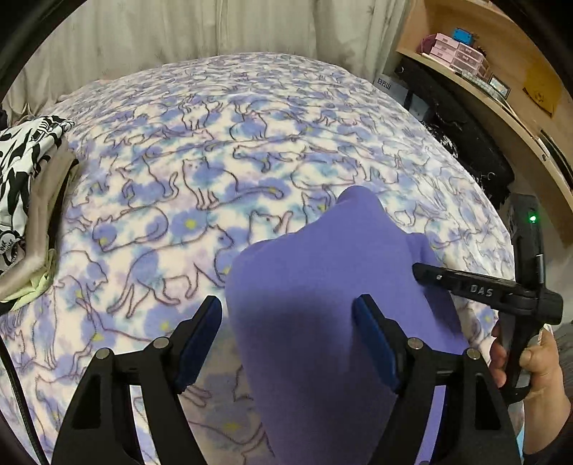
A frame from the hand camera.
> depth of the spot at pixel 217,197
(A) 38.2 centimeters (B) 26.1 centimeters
B
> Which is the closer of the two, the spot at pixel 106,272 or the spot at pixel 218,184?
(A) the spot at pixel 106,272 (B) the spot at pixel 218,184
A
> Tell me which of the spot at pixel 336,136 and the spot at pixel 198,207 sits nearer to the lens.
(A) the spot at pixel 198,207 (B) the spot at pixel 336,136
A
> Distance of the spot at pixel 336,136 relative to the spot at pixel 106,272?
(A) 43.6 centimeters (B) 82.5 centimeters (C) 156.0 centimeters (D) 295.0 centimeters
A
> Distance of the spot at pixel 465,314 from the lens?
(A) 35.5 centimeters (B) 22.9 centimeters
B
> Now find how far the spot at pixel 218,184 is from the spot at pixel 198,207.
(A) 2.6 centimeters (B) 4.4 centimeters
B
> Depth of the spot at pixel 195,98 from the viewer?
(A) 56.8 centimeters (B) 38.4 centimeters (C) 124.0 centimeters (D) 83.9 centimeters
B
